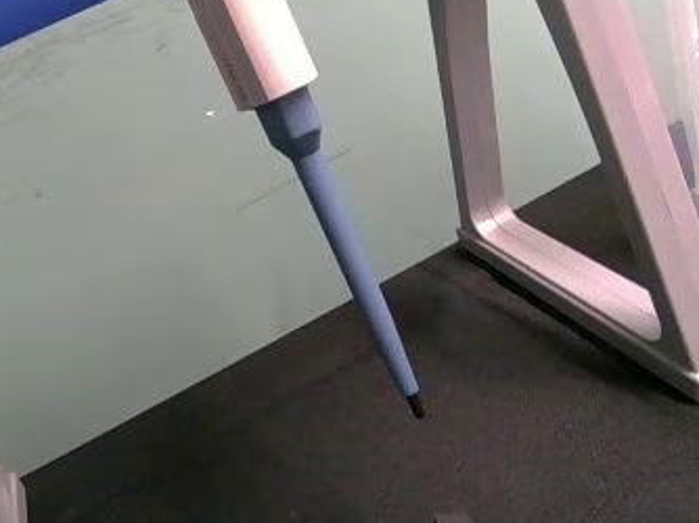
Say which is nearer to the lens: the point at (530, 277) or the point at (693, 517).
the point at (693, 517)

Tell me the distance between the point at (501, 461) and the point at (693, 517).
6.1 centimetres

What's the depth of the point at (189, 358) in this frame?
75.2 centimetres

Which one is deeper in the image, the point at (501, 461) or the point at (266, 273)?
the point at (266, 273)

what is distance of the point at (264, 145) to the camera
72.0 centimetres

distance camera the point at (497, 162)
42.8 centimetres

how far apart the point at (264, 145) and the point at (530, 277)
38.3 centimetres

